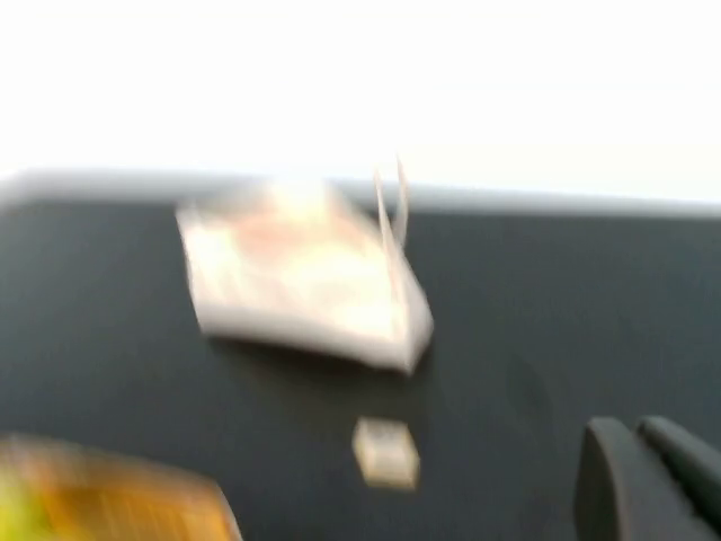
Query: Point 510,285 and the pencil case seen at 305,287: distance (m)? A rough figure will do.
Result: 0.17 metres.
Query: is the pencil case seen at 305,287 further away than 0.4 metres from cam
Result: Yes.
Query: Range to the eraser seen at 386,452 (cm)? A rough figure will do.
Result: 45 centimetres.
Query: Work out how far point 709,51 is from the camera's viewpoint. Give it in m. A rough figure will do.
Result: 0.57 metres.
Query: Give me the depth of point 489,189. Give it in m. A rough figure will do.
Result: 0.71 metres.
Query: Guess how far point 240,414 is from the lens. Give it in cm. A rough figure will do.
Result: 50 centimetres.
